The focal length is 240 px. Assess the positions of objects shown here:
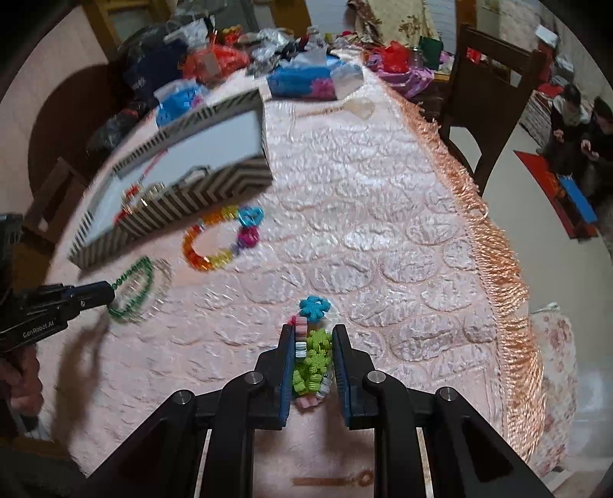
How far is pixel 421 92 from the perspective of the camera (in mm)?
1168

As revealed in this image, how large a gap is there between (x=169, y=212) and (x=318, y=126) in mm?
197

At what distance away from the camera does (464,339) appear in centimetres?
11.6

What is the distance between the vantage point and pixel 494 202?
0.94m

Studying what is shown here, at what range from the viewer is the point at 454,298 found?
12.9 cm

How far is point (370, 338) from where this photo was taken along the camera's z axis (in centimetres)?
13.1

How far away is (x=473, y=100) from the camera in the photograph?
1.468 feet

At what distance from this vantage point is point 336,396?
0.391 ft

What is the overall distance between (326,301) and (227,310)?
0.07m

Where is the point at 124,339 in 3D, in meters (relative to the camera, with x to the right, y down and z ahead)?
(-0.173, 0.063, 0.165)

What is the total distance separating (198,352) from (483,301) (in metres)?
0.20

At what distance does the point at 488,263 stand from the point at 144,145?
20.27 inches

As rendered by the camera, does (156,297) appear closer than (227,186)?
Yes

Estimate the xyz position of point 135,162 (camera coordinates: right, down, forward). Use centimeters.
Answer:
(-33.1, -20.8, 32.4)

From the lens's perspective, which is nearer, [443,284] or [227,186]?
[443,284]

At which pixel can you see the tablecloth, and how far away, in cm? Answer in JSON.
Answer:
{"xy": [382, 229], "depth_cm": 16.3}

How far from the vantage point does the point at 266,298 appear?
0.512ft

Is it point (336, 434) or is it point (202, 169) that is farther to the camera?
point (202, 169)
